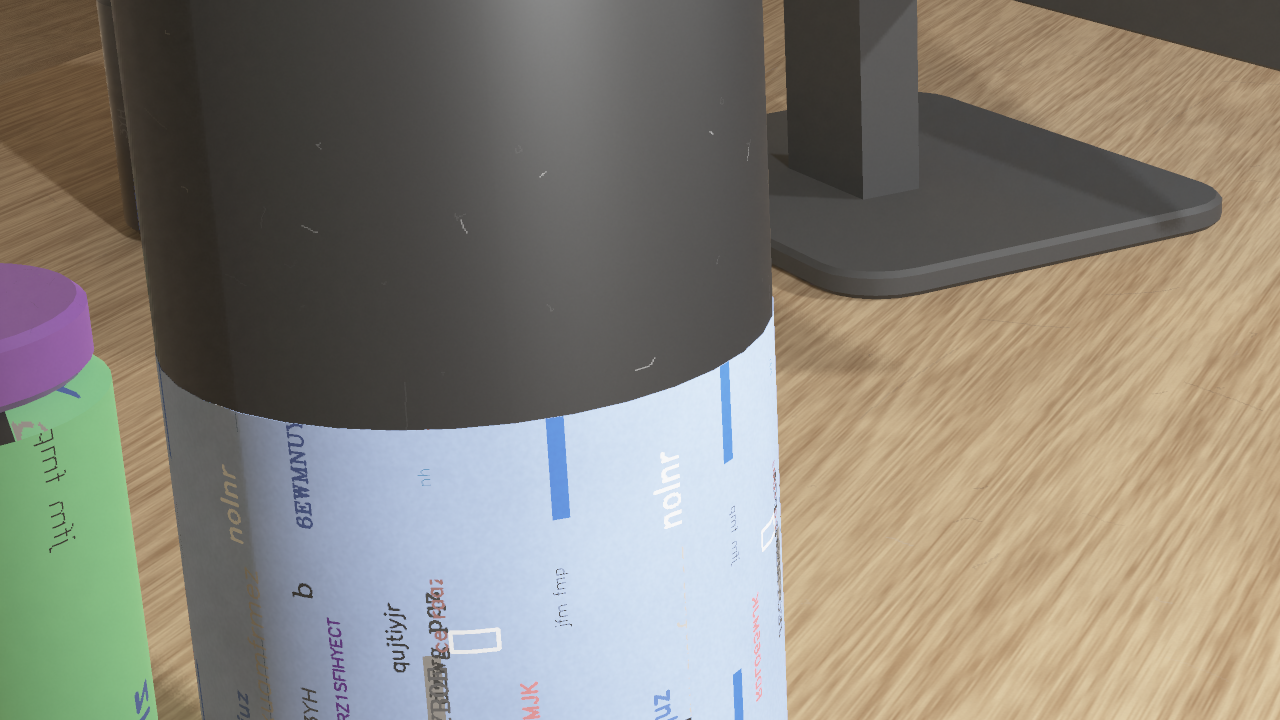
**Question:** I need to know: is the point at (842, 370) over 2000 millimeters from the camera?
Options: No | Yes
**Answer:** No

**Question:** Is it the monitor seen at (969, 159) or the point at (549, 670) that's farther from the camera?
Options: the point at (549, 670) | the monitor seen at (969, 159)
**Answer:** the monitor seen at (969, 159)

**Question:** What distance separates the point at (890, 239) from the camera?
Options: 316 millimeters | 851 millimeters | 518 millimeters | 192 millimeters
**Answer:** 851 millimeters

